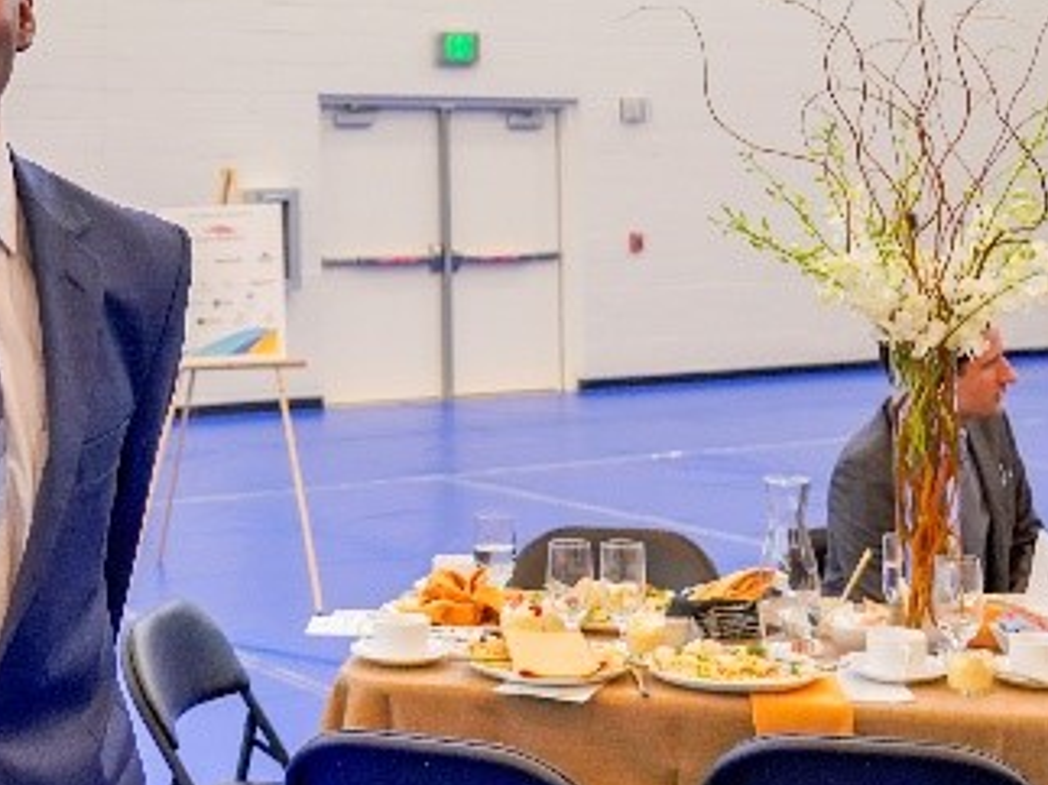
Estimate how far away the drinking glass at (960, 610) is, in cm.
307.4
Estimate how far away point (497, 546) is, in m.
3.44
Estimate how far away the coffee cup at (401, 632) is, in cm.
299.8
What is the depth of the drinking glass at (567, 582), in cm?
333.2
